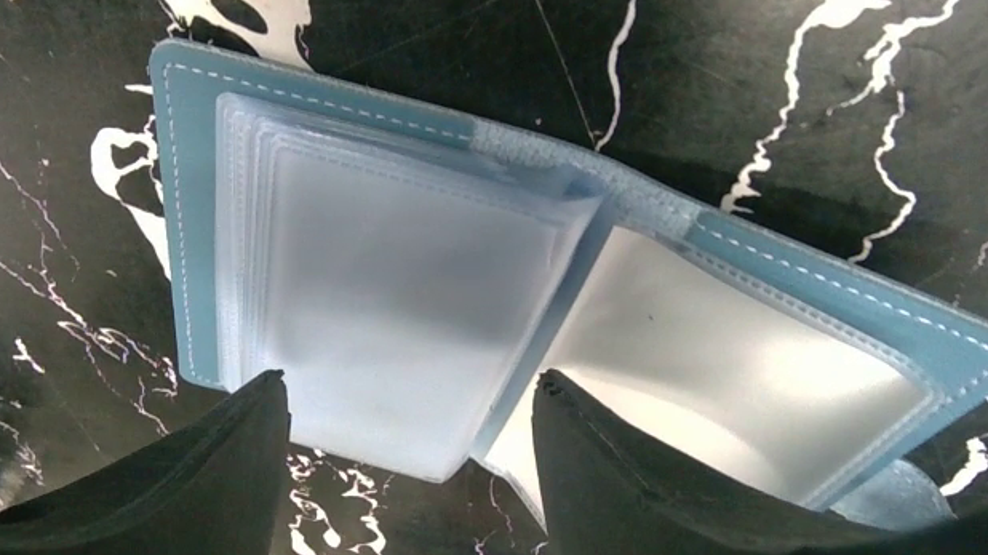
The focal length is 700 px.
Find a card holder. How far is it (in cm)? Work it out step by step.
Pixel: (422, 255)
Endpoints: (167, 217), (929, 434)
Span in the image = √((929 - 167)² + (434 - 217)²) = 792 px
Real span ≈ 16.0 cm
Distance from the camera = focal length × real span / span in the image = 700 × 16.0 / 792 = 14.1 cm
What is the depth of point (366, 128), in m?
0.12
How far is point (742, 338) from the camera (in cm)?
12.7
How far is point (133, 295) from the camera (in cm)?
18.1
